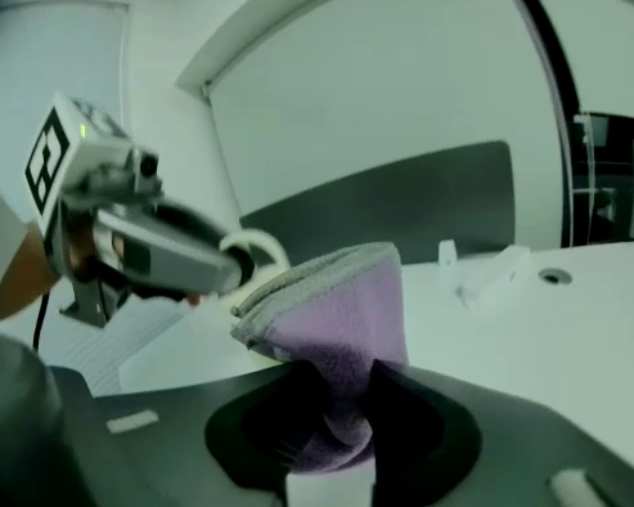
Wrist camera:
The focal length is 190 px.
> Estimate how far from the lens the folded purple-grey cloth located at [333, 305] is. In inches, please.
3 inches.
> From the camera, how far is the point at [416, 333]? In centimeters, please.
25 centimeters.
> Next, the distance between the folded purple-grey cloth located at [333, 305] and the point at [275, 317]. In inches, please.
1 inch.
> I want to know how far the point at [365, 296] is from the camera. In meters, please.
0.09 meters.
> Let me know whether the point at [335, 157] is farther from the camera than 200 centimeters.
No.
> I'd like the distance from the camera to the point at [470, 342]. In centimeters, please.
19 centimeters.
